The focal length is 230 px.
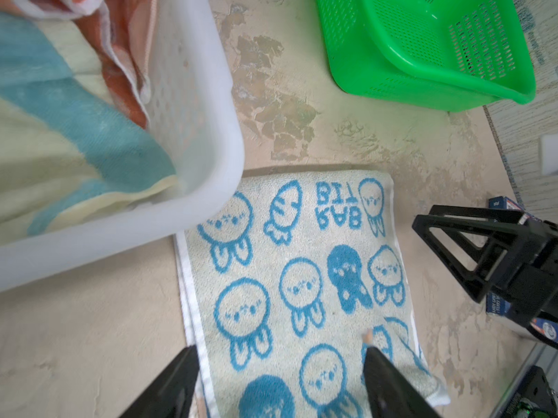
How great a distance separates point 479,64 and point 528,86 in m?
0.092

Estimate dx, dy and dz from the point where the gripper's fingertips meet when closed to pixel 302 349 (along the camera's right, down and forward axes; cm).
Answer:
(2.2, 7.7, 13.2)

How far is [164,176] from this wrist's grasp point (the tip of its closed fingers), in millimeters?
116

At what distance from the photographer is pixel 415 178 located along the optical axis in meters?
0.350

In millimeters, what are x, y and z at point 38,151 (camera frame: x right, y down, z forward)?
(-133, -30, 130)

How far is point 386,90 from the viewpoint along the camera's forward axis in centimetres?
29.8

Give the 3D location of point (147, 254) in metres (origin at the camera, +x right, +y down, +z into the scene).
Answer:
(-0.105, 0.034, 0.190)

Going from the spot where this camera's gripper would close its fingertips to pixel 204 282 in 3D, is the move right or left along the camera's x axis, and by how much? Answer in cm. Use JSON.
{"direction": "left", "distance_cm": 6.3}

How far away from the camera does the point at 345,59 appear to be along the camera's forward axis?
0.276 m

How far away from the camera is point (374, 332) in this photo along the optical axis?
256mm

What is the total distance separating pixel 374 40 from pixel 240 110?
0.473 ft

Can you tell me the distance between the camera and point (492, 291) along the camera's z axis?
0.206m

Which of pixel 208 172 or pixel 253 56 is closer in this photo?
pixel 208 172

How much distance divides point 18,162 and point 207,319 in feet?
0.498

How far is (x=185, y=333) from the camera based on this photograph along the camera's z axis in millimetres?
193

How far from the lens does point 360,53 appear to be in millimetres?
253

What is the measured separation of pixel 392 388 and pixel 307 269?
177 mm

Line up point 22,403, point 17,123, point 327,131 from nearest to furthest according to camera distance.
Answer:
1. point 17,123
2. point 22,403
3. point 327,131

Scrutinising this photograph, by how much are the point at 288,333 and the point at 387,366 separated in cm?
16.4

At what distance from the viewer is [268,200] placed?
0.752ft

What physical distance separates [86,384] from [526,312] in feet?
1.054

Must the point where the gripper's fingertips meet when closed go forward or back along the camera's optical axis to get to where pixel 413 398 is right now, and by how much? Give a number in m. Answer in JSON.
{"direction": "back", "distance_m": 0.031}

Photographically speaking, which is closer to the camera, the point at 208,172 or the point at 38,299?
the point at 208,172

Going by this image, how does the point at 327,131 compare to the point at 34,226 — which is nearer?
the point at 34,226

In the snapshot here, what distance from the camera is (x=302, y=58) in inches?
11.59

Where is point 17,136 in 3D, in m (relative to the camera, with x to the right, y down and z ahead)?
(-0.139, -0.036, 0.125)

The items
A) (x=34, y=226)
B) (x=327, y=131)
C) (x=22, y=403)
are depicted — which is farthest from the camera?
(x=327, y=131)
